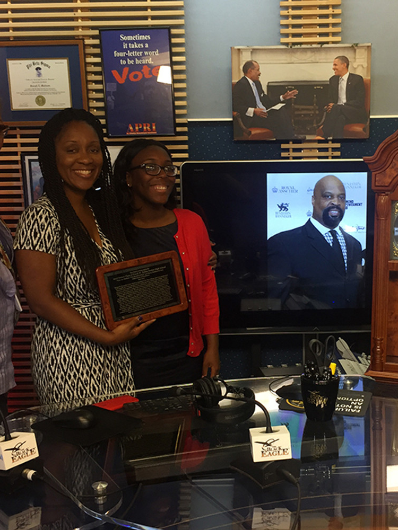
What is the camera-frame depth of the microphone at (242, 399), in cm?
190.4
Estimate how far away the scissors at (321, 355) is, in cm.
179.9
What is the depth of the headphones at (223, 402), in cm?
186.8
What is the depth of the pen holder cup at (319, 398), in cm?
179.5
